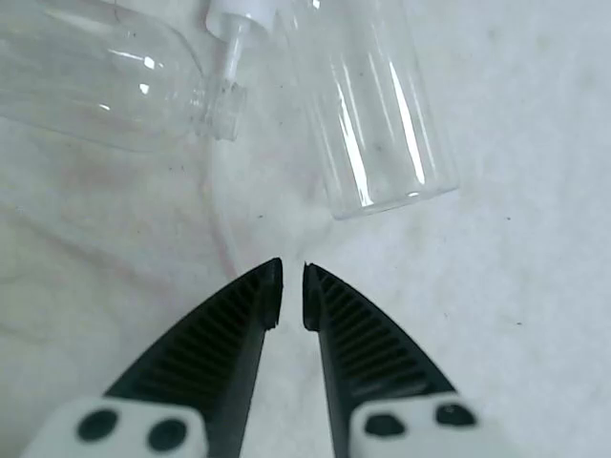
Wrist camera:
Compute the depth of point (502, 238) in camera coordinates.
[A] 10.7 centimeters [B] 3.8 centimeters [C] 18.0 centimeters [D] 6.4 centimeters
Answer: C
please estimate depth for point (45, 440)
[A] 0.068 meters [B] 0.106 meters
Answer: A
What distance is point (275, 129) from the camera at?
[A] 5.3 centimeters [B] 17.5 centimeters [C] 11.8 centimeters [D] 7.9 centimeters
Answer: B
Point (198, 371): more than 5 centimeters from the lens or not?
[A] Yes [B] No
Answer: A
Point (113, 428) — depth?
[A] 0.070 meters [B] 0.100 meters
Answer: A
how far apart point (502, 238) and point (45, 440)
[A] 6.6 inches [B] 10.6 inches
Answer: A
